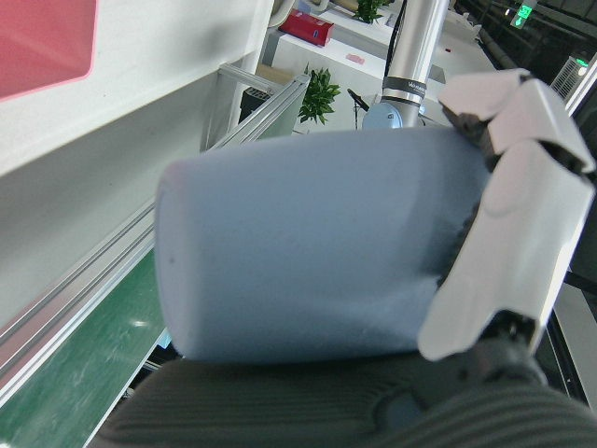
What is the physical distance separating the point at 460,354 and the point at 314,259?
0.121 ft

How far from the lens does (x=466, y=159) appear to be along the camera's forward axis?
108 millimetres

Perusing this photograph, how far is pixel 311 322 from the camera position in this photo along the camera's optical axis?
0.100 metres

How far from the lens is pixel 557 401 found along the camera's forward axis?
0.066 m

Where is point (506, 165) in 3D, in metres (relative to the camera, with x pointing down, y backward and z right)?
(-0.012, -0.085, 0.041)

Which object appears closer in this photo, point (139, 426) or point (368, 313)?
point (139, 426)

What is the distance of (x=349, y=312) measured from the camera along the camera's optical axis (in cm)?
10.0

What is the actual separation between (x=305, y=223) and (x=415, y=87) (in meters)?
0.717

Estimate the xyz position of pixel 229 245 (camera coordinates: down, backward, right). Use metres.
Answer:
(0.004, -0.098, -0.016)

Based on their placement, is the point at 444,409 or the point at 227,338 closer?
the point at 444,409

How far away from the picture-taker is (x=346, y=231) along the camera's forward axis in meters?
0.099

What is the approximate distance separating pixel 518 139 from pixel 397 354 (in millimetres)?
55

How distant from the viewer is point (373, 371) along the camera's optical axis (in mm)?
96

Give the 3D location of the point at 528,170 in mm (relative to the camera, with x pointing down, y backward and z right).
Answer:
(-11, -81, 43)

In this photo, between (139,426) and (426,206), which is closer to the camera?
(139,426)

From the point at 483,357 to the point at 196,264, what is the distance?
6.2 cm

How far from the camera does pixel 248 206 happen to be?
100 mm

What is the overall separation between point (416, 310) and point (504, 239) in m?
0.032

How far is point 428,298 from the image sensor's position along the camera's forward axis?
0.105 meters

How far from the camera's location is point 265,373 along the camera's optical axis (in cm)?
9.7

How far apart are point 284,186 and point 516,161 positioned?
0.049m
